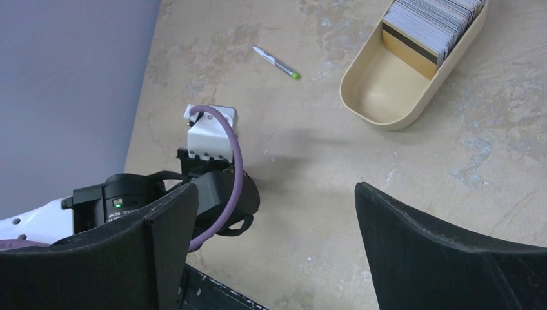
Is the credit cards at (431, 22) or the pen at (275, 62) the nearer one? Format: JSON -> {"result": "credit cards"}
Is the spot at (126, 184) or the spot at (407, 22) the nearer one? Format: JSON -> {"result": "spot at (126, 184)"}
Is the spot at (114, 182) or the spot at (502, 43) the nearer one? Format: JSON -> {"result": "spot at (114, 182)"}
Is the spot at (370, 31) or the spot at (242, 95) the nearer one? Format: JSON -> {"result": "spot at (370, 31)"}
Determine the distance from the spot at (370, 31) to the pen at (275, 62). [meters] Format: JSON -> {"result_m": 0.161}
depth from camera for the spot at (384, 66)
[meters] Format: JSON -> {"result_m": 0.373}
